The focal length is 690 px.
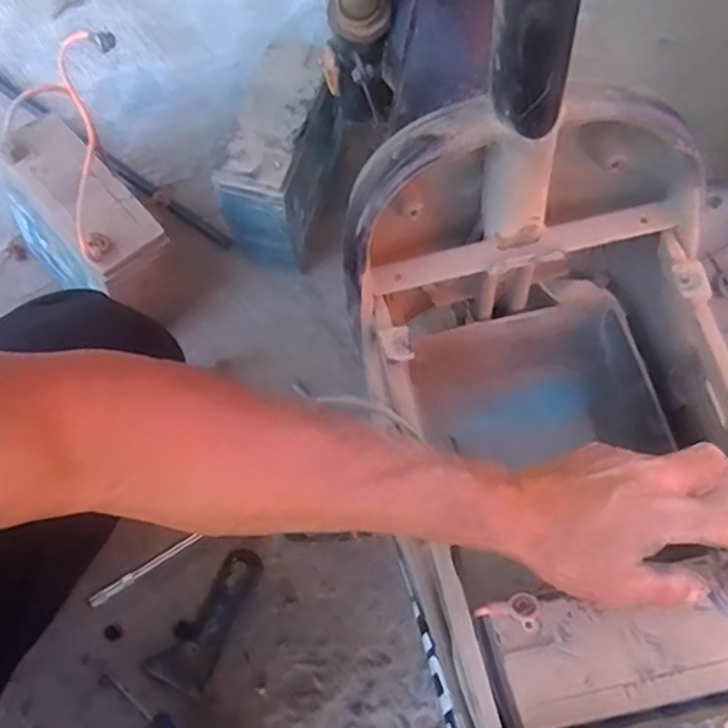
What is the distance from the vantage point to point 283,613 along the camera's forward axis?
67.2cm

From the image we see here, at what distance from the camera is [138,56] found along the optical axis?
85.2 centimetres

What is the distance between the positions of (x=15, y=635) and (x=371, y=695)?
355mm

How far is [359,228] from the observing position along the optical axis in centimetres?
46.4

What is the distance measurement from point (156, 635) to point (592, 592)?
17.87 inches

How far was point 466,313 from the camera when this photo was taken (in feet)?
2.105

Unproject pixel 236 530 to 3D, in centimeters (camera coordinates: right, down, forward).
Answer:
(-6.8, 8.8, 36.0)

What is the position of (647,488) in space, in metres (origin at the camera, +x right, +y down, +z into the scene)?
(0.158, 0.070, 0.388)

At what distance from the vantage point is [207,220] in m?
0.851

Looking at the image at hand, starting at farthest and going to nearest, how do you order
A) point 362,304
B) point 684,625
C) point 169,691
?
point 169,691 → point 362,304 → point 684,625

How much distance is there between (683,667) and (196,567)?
1.497 feet

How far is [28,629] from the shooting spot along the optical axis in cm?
44.5

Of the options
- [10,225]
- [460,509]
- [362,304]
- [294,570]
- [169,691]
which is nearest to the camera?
[460,509]

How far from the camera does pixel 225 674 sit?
0.655 meters

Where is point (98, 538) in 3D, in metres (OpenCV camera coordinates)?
(-0.187, 0.123, 0.475)

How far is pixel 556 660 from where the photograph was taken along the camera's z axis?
416mm

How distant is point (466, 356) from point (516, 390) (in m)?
0.057

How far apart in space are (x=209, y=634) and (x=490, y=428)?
0.333m

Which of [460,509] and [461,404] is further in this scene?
[461,404]

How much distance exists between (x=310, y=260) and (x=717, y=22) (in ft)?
2.290

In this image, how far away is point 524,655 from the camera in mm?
419

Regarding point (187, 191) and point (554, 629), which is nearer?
point (554, 629)

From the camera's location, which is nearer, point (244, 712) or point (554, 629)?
point (554, 629)
